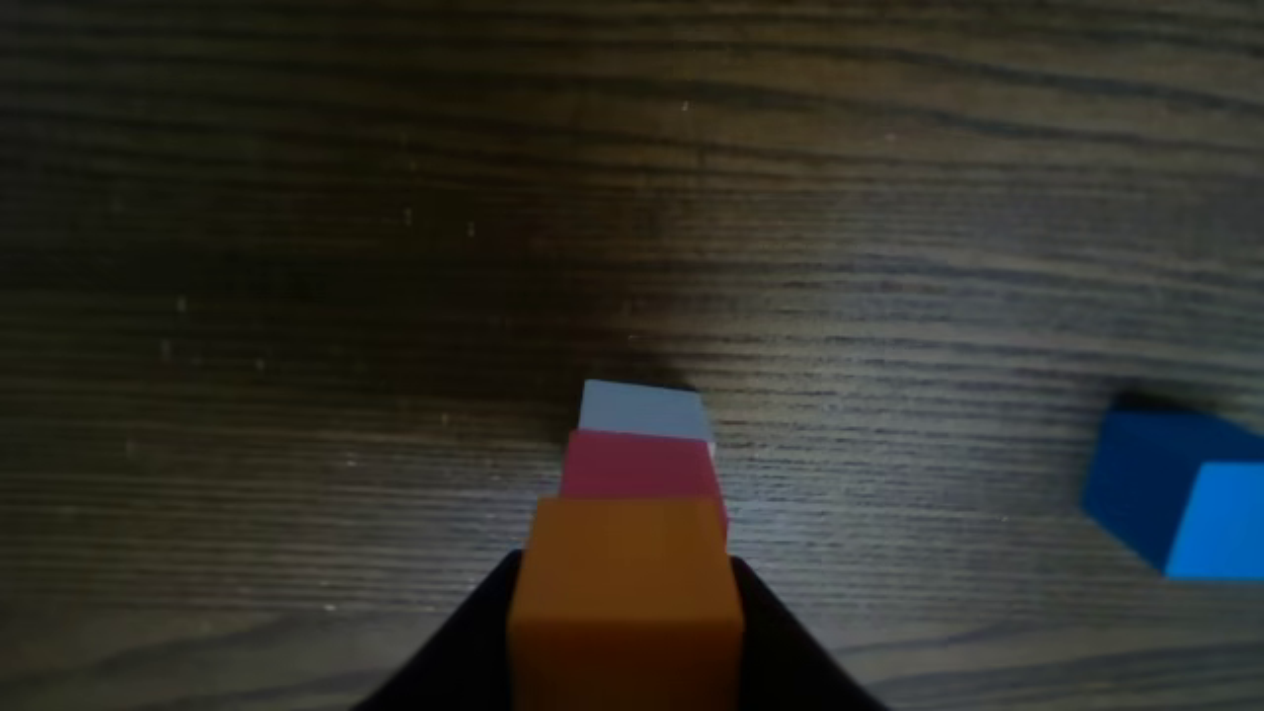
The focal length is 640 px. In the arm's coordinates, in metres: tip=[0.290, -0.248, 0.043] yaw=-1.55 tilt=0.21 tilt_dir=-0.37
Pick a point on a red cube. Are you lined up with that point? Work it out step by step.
Red cube: pixel (642, 469)
Going straight down, the gripper lands at: (619, 593)
Error right in the picture ≈ 0.004 m
Error up in the picture ≈ 0.014 m
Picture right, in the arm's axes = (cos(yaw), sin(yaw)) = (cos(-1.55), sin(-1.55)) = (0.021, -1.000)
Picture up, in the arm's axes = (-sin(yaw), cos(yaw)) = (1.000, 0.021)
Move = error right · picture right + error up · picture up = 0.004 · (0.021, -1.000) + 0.014 · (1.000, 0.021) = (0.014, -0.004) m
Goal = tip + move = (0.290, -0.248) + (0.014, -0.004) = (0.304, -0.252) m
Distance to move = √(0.014² + (-0.004)²) = 0.015 m
Lined up (within 0.02 m)? 0.015 < 0.02, so yes
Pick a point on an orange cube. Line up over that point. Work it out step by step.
Orange cube: pixel (623, 607)
Going straight down, the gripper lands at: (619, 593)
Error right in the picture ≈ 0.000 m
Error up in the picture ≈ 0.013 m (measured in the arm's xy plane; from this camera angle, the point appears below the landing spot)
Picture right, in the arm's axes = (cos(yaw), sin(yaw)) = (cos(-1.55), sin(-1.55)) = (0.021, -1.000)
Picture up, in the arm's axes = (-sin(yaw), cos(yaw)) = (1.000, 0.021)
Move = error right · picture right + error up · picture up = 0.000 · (0.021, -1.000) + 0.013 · (1.000, 0.021) = (0.013, 0.000) m
Goal = tip + move = (0.290, -0.248) + (0.013, 0.000) = (0.303, -0.248) m
Distance to move = √(0.013² + 0.000²) = 0.013 m
Lined up before moving (within 0.02 m)? 0.013 < 0.02, so yes
